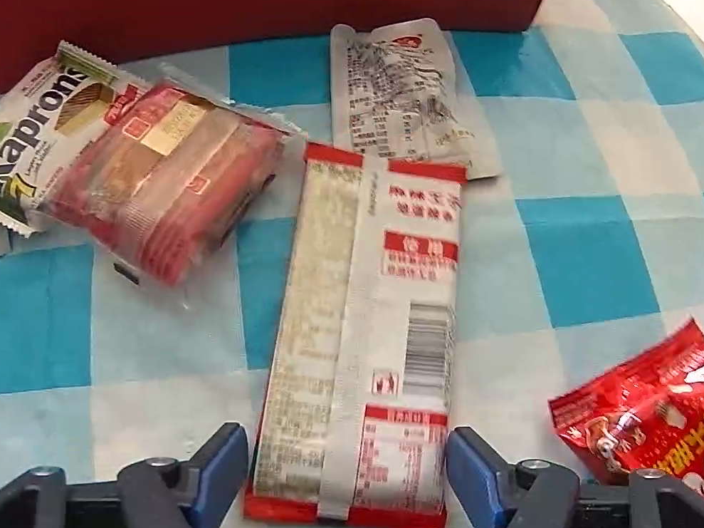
Suppose something hits the white pouch at (403, 99) on the side opposite the snack at (71, 96). Does the white pouch at (403, 99) move left or right in the image?
left
A pointer held at the white pouch at (403, 99) should indicate the snack at (71, 96). Which way in the image does it aim horizontally, right or left?
left
